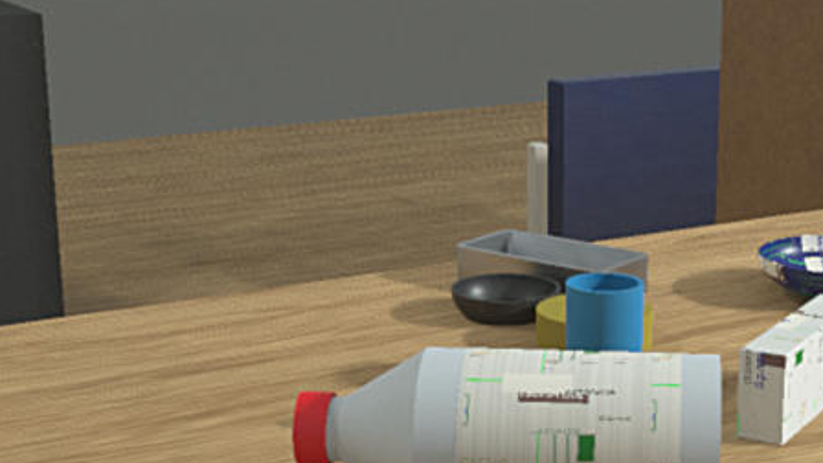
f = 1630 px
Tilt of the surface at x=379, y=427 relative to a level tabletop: 70°
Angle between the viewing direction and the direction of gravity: 77°
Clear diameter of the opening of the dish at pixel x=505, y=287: 2 inches
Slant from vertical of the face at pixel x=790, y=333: 90°
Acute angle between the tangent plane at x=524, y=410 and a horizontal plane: 53°
